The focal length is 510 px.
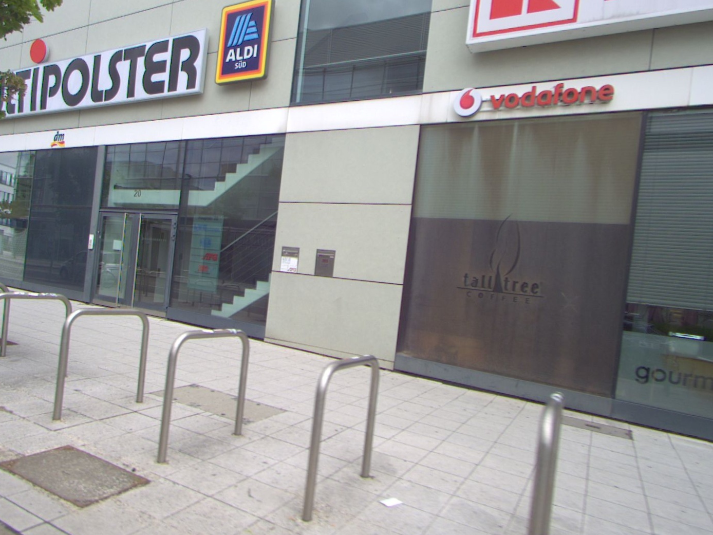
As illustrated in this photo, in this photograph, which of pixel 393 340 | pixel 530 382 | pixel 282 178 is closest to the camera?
pixel 530 382

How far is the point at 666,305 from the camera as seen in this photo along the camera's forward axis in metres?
6.69

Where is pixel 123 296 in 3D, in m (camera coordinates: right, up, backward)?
(-5.99, -0.71, -12.50)

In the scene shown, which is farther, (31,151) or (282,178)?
(31,151)

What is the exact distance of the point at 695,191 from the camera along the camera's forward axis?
22.0ft

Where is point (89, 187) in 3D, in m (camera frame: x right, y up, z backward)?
(-6.54, 1.90, -11.92)

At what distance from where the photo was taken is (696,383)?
257 inches

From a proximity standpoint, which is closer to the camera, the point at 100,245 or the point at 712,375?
the point at 712,375

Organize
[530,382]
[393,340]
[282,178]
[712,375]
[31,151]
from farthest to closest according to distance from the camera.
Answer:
[31,151] > [282,178] > [393,340] > [530,382] > [712,375]

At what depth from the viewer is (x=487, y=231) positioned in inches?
302

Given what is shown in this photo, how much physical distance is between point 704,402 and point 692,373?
331mm

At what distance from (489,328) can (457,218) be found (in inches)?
65.1

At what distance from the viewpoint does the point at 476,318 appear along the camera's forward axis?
25.2 feet

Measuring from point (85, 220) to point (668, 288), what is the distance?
11.9m

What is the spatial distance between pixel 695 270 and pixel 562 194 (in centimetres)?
179

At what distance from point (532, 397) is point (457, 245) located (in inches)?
91.4

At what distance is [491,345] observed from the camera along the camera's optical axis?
7.55 meters

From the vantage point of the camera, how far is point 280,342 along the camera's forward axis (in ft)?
29.8

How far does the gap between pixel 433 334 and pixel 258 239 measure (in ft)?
35.6

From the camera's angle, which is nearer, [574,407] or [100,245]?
[574,407]

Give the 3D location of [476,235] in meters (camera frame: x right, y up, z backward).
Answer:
(1.76, 0.45, -7.77)

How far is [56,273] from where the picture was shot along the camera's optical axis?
40.4ft

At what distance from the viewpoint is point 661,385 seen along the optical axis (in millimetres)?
6652
